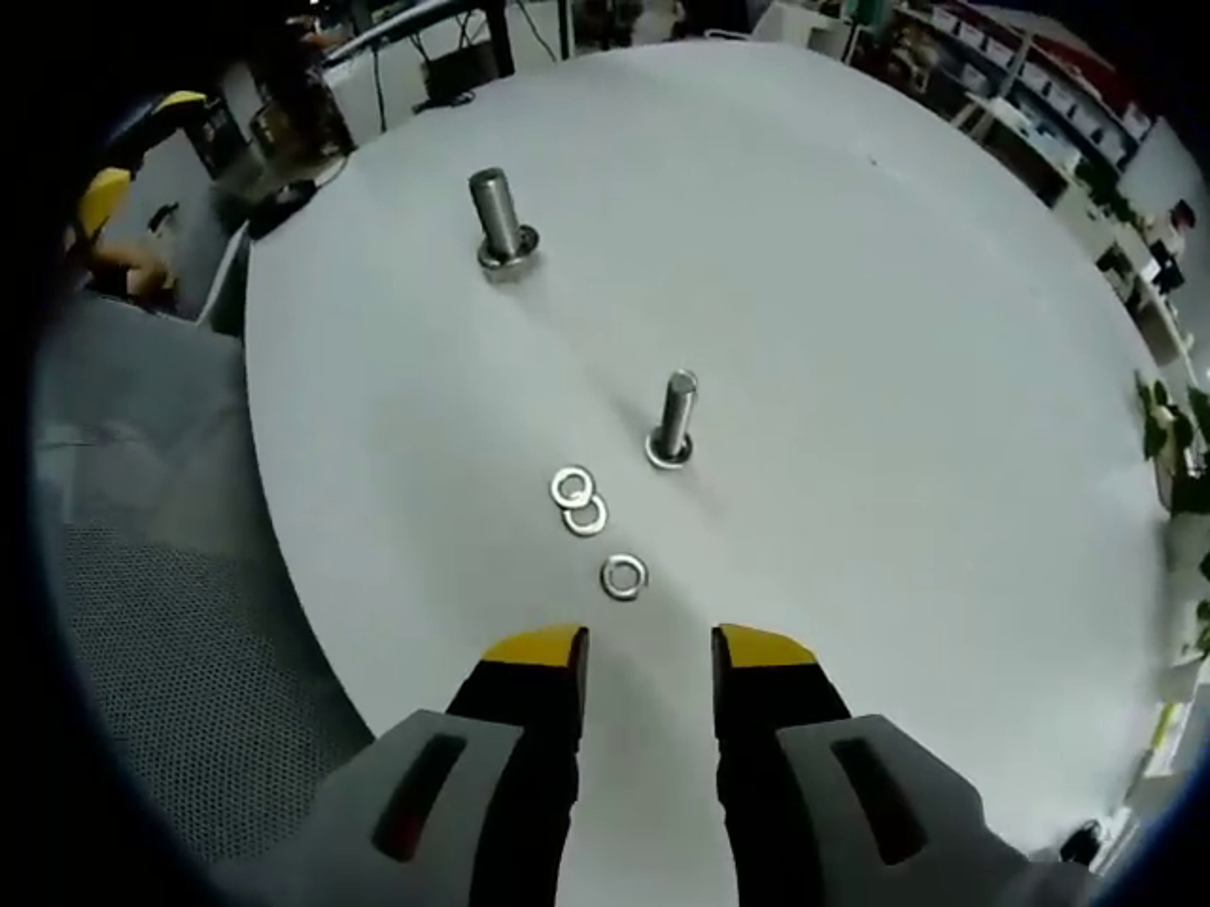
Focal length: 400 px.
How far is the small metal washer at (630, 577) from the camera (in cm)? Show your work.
Physical size: about 1.9 cm
Edge pixels: (600, 577), (647, 577)
Size in pixels = 647 - 600 = 47 px
Depth = focal length * physical size / size in pixels = 400 * 1.9 / 47 = 16.2 cm
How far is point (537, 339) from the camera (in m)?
0.19
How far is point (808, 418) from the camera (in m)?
0.18
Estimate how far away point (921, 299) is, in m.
0.21
